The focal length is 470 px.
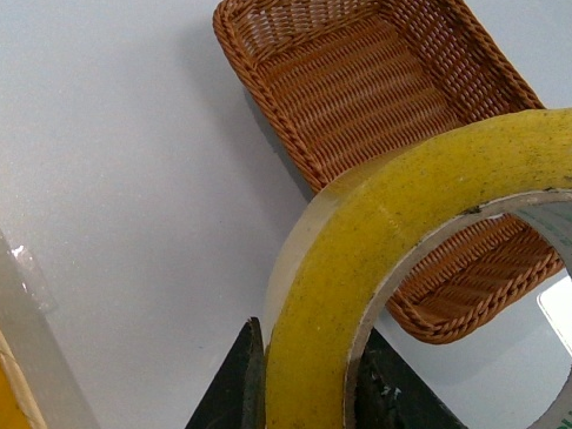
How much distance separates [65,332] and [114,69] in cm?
25.4

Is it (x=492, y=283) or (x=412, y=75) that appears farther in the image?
(x=412, y=75)

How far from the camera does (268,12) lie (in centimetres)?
45.6

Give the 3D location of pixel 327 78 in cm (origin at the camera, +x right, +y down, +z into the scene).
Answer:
(4.2, -13.8, 48.6)

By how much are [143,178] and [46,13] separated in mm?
208

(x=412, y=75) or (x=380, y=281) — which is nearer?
(x=380, y=281)

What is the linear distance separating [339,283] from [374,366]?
1.6 centimetres

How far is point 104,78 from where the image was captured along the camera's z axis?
1.461 feet

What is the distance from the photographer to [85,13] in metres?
0.472

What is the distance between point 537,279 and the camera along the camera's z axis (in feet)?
1.200

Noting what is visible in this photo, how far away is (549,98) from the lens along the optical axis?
55.1 centimetres

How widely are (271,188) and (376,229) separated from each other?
0.354 meters

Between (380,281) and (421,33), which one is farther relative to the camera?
(421,33)

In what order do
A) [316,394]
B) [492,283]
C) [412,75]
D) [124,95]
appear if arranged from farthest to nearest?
[412,75] → [124,95] → [492,283] → [316,394]

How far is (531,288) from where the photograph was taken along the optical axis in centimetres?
36.3

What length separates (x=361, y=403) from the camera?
0.086 meters

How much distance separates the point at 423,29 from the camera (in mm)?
507

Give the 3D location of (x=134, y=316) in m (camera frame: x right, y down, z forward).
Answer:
(-0.120, 0.081, 0.362)

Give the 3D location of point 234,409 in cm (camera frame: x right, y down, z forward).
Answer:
(-0.8, 3.0, 7.0)

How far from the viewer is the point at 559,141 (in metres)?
0.084

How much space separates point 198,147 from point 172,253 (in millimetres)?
106

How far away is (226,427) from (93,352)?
1.046 ft

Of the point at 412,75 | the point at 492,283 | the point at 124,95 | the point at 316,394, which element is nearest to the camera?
the point at 316,394
